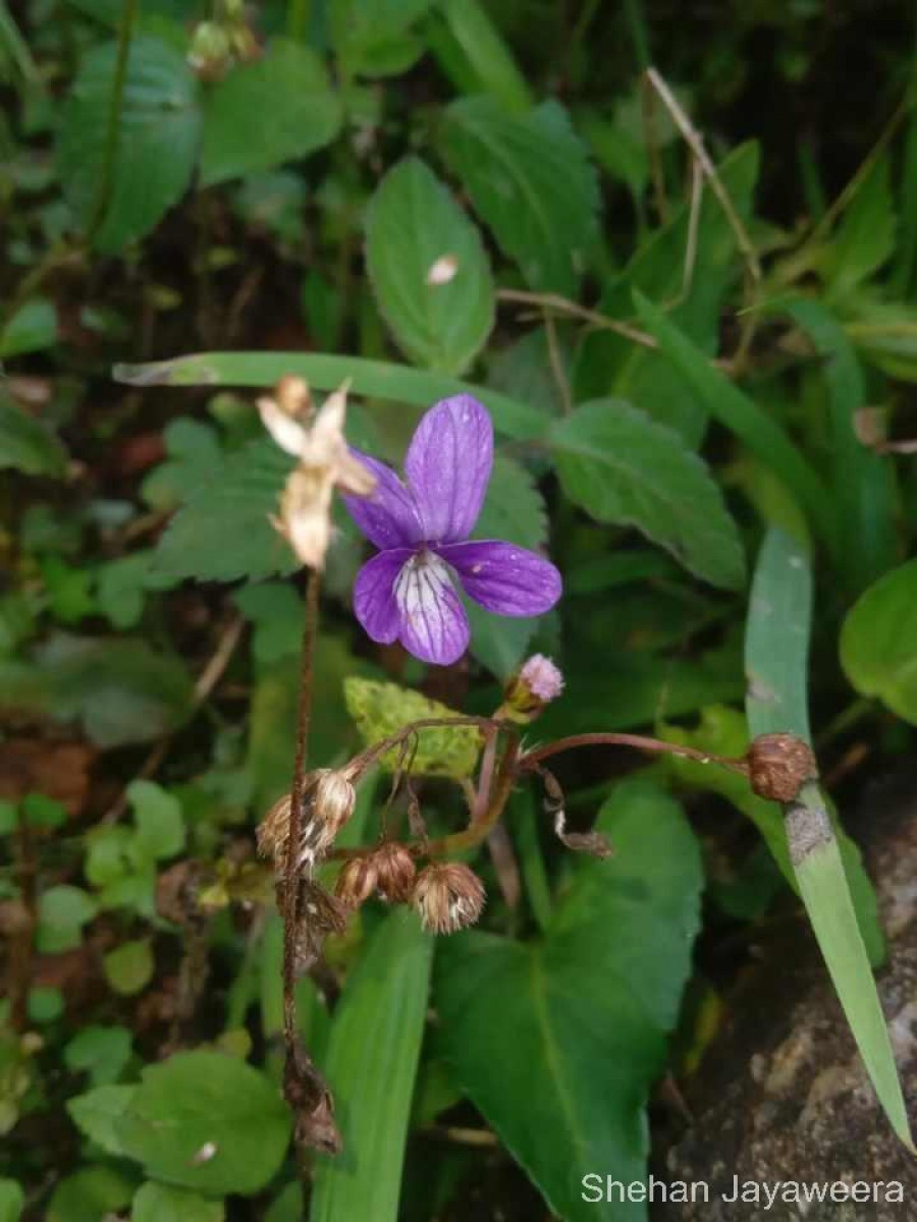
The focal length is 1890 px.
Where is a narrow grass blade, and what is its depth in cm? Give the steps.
Pixel: (332, 378)
Opposite edges: (116, 367), (545, 418)
Size in the image = √((545 - 116)² + (418 - 367)²) = 432 px
Actual size ≈ 4.3 cm
Distance from the camera = focal length × actual size / size in the image = 1890 × 4.3 / 432 = 18.8 cm
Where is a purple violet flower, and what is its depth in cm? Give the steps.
Pixel: (439, 542)
Opposite edges: (439, 402), (439, 664)
Size in the image = 664 - 402 = 262 px
Actual size ≈ 2.1 cm
Distance from the camera = focal length × actual size / size in the image = 1890 × 2.1 / 262 = 15.1 cm
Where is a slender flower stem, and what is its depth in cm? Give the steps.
Pixel: (298, 807)
Opposite edges: (286, 1045), (312, 568)
Size in the image = √((312 - 286)² + (1045 - 568)²) = 478 px
Actual size ≈ 3.6 cm
Distance from the camera = focal length × actual size / size in the image = 1890 × 3.6 / 478 = 14.2 cm
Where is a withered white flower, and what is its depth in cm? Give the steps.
Pixel: (312, 465)
Opposite edges: (305, 383), (319, 566)
Size in the image = √((319 - 305)² + (566 - 383)²) = 184 px
Actual size ≈ 1.2 cm
Distance from the camera = focal length × actual size / size in the image = 1890 × 1.2 / 184 = 12.3 cm
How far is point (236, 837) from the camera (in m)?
0.204
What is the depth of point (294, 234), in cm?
24.3
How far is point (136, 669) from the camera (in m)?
0.214
